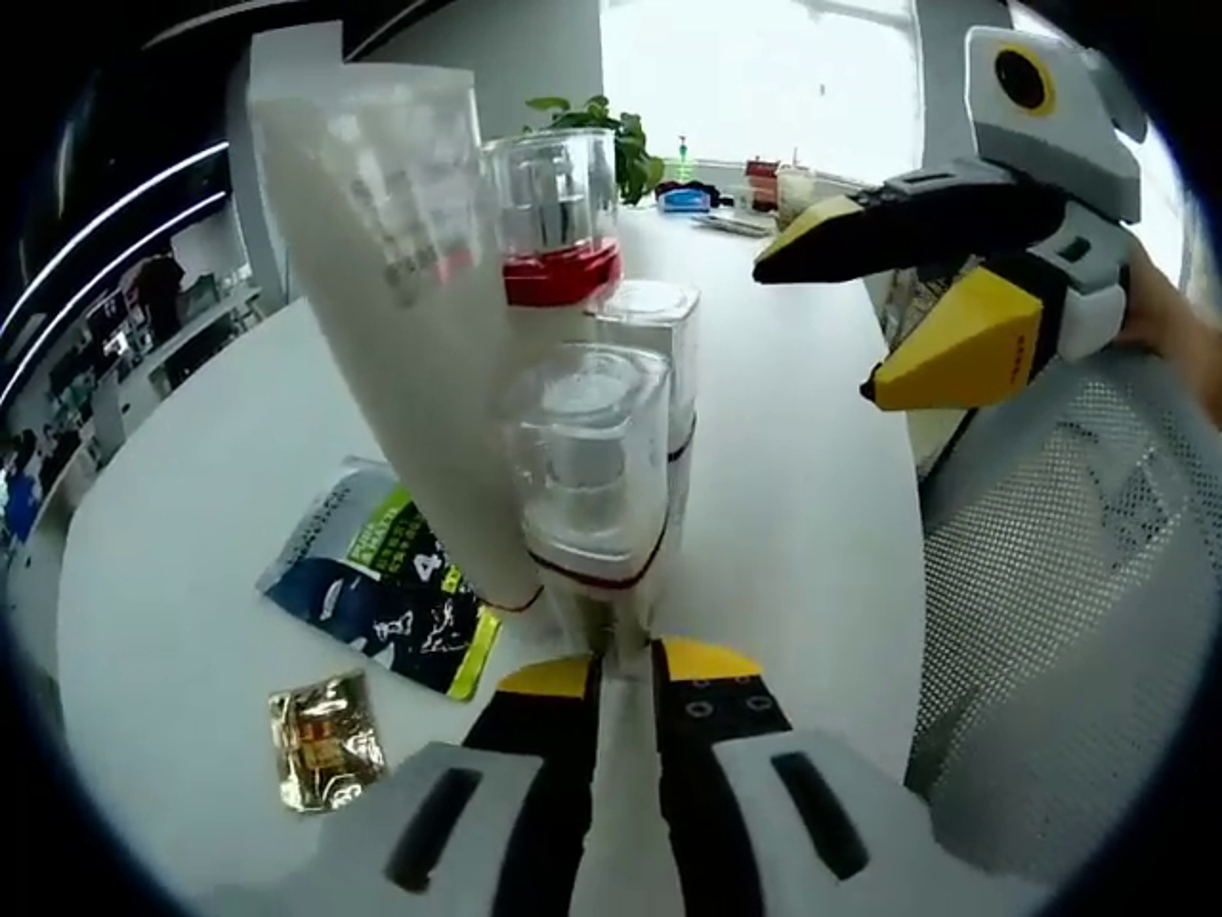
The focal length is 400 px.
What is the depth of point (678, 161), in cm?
125.7
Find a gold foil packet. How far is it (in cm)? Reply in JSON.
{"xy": [329, 726], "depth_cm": 11.0}
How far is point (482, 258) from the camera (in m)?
0.079
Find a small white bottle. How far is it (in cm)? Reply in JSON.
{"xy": [583, 415], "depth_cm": 6.2}
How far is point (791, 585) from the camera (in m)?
0.164
